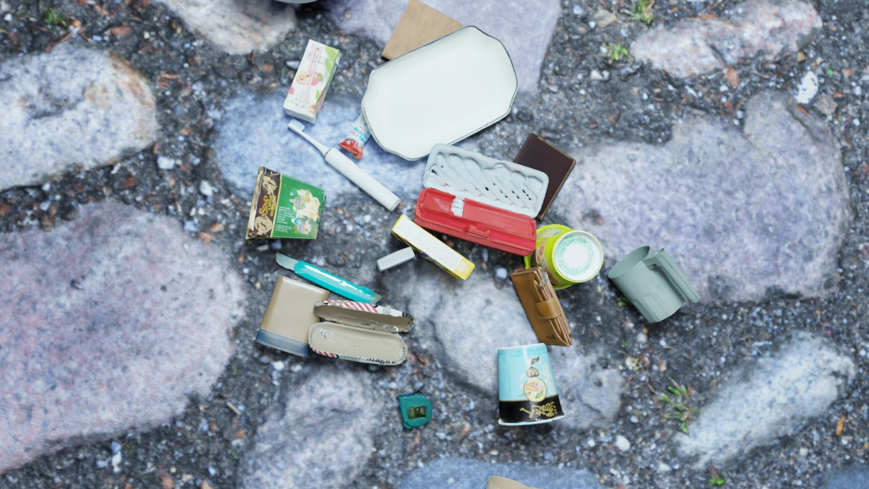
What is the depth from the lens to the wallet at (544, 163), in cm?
105.5
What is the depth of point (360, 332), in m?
0.943
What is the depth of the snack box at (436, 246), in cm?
99.8
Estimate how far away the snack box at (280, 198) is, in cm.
97.4
